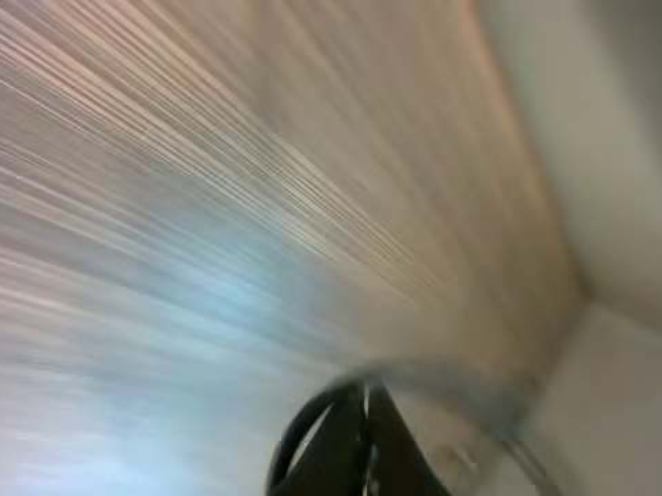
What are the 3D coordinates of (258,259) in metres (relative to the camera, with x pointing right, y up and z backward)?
(-0.037, -0.006, -0.237)

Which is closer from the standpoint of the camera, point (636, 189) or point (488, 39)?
point (488, 39)

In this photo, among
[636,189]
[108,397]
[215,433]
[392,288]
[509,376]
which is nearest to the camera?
[108,397]

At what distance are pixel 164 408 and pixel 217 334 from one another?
1.74 inches

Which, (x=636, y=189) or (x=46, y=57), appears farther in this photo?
(x=636, y=189)

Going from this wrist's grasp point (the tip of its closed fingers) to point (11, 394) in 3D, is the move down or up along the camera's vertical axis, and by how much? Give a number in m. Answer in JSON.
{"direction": "down", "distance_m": 0.022}

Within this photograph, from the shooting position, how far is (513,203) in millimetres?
419

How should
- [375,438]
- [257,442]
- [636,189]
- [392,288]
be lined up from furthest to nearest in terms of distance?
[636,189], [392,288], [257,442], [375,438]

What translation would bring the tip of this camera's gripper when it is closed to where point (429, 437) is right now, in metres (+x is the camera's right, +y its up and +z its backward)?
(0.103, -0.177, -0.394)

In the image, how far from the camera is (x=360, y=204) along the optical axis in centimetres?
27.4

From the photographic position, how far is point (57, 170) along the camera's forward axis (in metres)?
0.163

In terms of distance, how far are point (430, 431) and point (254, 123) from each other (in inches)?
15.98

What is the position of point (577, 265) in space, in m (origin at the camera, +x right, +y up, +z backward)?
(0.365, -0.026, -0.632)

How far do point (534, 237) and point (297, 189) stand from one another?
351mm

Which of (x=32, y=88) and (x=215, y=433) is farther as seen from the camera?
(x=215, y=433)

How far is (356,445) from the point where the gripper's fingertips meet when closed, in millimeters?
27

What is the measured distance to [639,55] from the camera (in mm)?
239

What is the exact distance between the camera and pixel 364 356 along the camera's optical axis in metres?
0.339

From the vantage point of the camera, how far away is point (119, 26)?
15.9 cm

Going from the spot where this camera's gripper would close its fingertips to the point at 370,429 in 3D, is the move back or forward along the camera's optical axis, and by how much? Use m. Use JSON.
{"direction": "back", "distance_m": 0.022}

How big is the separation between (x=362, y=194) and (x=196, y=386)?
141 mm

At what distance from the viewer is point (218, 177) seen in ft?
0.672

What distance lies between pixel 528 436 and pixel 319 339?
0.602 meters

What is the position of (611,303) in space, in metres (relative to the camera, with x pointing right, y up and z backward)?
(0.472, -0.094, -0.709)

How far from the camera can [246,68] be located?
195mm

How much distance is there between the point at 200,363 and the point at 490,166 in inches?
10.60

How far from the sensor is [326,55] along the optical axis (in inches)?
8.62
